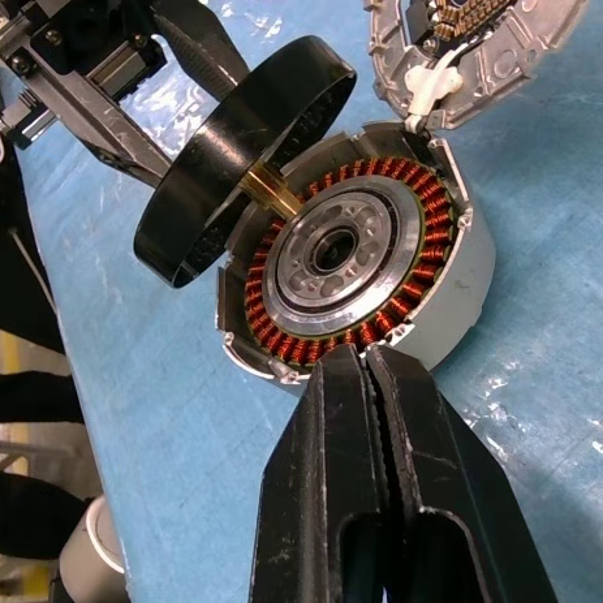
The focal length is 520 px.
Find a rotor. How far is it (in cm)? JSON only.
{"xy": [245, 142], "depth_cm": 11.7}
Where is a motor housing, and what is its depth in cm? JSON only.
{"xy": [343, 254], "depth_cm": 15.8}
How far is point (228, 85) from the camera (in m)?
0.149
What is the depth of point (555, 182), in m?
0.154
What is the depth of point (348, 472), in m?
0.062
